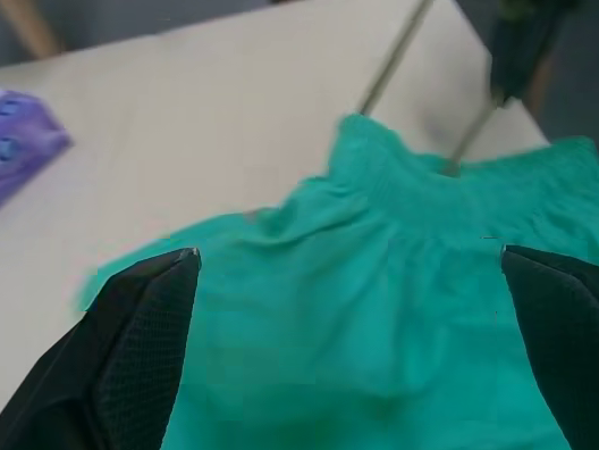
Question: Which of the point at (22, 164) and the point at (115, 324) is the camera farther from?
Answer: the point at (22, 164)

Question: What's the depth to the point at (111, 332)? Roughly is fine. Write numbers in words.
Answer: seven centimetres

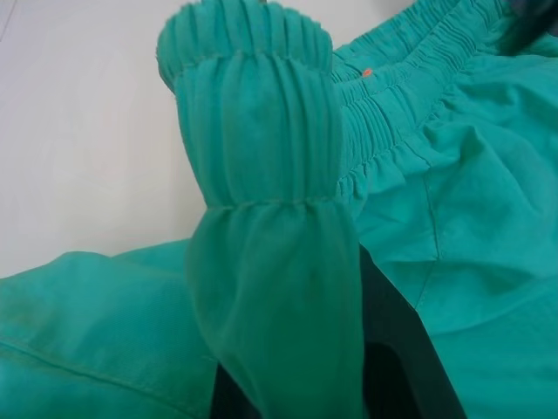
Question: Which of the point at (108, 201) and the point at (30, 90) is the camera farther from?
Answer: the point at (30, 90)

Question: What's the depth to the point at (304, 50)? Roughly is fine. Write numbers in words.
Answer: six centimetres

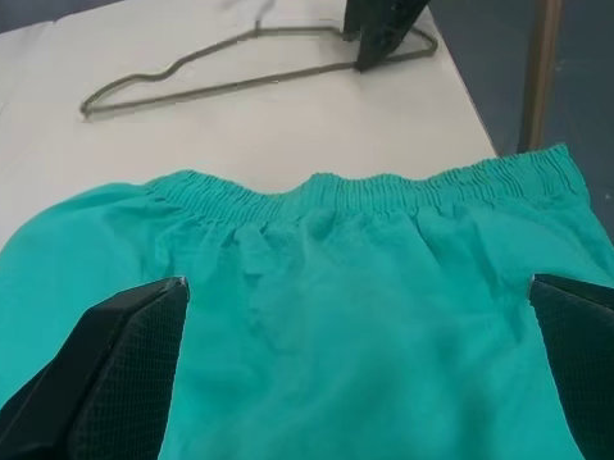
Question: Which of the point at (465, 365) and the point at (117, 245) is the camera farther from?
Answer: the point at (117, 245)

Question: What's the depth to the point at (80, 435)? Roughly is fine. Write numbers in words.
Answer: six centimetres

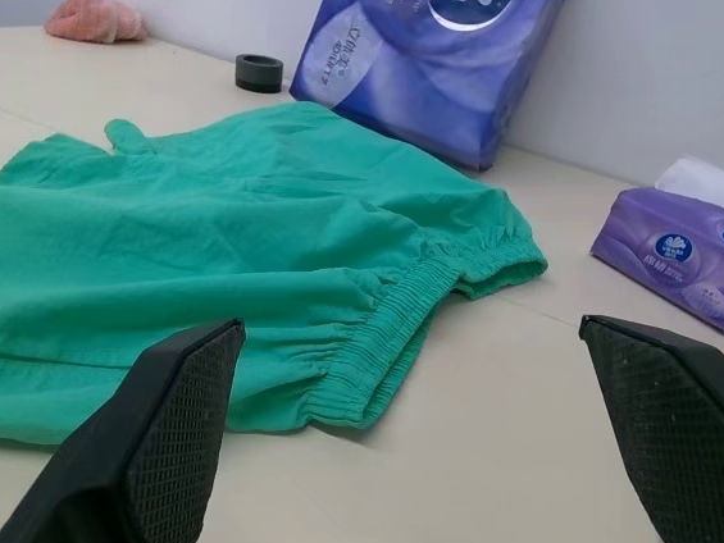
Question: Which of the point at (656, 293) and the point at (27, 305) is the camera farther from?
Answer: the point at (656, 293)

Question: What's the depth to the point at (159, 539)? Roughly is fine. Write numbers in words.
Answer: six centimetres

